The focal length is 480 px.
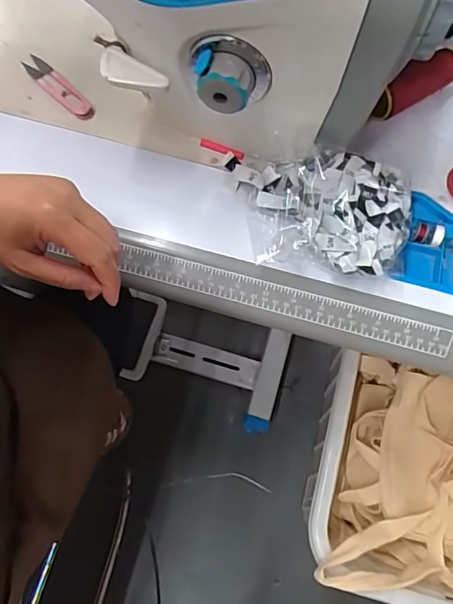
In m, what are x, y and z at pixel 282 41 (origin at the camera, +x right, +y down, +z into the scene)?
(0.040, -0.185, 0.337)

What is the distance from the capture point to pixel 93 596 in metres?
0.939

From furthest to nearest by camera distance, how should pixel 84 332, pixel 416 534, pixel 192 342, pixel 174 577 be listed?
pixel 192 342 → pixel 174 577 → pixel 416 534 → pixel 84 332

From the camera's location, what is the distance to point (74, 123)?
0.470 meters

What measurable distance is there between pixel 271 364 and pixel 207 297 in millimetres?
679

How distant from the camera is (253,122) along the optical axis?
409mm

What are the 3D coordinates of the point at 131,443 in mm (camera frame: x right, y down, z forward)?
(-204, 304, 1033)

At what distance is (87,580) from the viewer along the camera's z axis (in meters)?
0.947

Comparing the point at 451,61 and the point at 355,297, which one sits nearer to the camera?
the point at 355,297

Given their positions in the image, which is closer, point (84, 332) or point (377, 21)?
point (377, 21)

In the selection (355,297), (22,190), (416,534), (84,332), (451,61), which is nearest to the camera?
(22,190)

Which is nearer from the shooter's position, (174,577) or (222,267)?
(222,267)

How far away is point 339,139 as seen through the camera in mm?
411

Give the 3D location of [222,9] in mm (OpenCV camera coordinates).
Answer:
(-3, -194, 314)

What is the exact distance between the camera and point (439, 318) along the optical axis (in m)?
0.419

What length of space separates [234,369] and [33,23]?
0.777m

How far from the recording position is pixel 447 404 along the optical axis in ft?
2.511

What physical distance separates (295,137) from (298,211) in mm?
63

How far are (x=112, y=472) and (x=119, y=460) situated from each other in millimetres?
27

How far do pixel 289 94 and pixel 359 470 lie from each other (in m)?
0.615

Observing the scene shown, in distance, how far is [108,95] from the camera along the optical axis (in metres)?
0.475

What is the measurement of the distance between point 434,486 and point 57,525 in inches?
21.01

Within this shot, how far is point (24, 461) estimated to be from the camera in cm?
49.5
